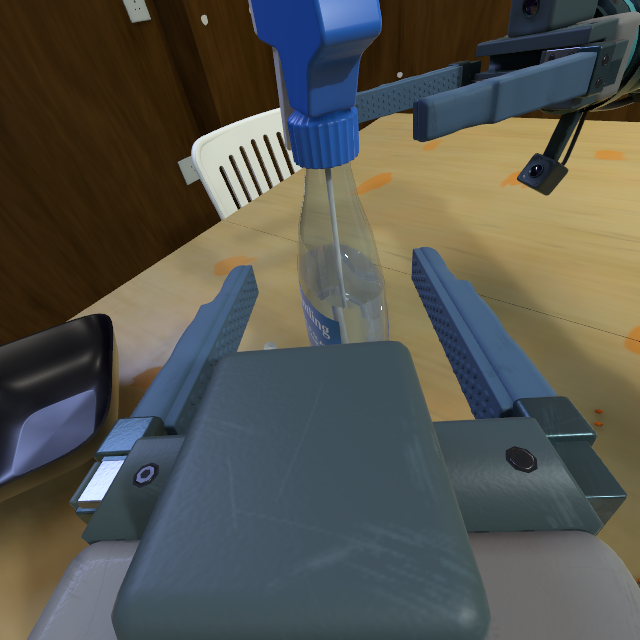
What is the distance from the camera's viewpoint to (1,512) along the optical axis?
0.253 m

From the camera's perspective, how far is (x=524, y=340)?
11.94 inches

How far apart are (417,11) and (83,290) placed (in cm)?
198.6

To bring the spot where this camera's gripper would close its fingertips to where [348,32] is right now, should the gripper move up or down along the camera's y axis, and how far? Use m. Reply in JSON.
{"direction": "up", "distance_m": 0.076}

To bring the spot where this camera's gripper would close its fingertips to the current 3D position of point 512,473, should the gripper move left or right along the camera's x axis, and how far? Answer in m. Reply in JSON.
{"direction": "right", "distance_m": 0.025}

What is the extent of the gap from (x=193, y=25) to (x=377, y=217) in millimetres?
1393

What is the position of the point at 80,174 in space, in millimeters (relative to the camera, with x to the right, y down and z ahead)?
(-962, -584, 1288)

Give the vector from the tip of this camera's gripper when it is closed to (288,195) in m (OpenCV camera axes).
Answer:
(-0.064, -0.204, 0.423)

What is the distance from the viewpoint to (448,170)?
0.578m

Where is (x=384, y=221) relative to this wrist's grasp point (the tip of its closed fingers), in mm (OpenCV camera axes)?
(91, -123, 317)

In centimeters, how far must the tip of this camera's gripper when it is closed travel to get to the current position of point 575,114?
24.0

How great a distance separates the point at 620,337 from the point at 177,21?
1772 mm

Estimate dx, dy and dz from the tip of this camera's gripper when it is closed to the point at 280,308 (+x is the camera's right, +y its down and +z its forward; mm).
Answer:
(-53, 12, 211)

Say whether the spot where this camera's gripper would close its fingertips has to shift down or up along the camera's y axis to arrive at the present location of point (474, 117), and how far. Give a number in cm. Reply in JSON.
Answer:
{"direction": "up", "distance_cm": 7.4}

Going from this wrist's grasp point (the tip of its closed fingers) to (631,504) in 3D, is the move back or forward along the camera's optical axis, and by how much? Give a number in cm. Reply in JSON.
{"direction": "forward", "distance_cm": 3.9}

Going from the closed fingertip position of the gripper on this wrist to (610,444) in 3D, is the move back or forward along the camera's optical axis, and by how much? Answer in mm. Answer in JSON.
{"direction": "forward", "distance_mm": 65}

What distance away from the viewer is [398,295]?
0.368 m

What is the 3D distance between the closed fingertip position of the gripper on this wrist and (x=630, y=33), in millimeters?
213

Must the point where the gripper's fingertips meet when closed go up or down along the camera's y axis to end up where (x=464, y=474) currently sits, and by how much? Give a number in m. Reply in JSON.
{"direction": "down", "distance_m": 0.051}

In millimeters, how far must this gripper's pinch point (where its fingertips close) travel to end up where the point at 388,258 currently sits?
271
